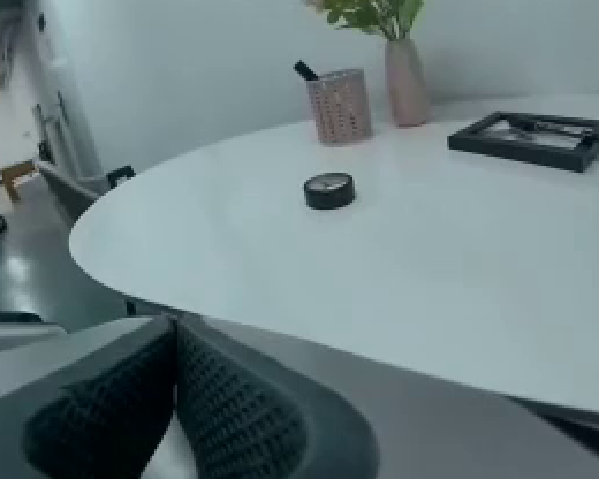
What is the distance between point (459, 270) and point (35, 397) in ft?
0.81

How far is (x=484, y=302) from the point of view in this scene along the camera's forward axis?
21.8cm

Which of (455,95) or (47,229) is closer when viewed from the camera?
(455,95)

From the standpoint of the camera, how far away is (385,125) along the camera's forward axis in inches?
22.87

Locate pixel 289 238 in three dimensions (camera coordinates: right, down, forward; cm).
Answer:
(-0.9, -0.1, 32.2)

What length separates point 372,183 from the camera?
39.1 cm

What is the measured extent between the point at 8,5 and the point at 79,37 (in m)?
2.25

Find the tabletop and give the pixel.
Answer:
(581,254)

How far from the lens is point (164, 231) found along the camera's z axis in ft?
1.22

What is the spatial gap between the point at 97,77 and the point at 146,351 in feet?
7.12

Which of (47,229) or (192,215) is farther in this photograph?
(47,229)

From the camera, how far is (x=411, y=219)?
0.31m

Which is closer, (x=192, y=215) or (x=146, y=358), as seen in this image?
(x=146, y=358)

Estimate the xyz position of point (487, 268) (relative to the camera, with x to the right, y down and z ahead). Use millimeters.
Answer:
(125, 23, 242)

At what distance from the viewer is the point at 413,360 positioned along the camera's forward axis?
0.638 ft

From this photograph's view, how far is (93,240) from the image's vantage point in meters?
0.37

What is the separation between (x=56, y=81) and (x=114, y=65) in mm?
1724

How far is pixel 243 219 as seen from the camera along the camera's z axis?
14.61 inches
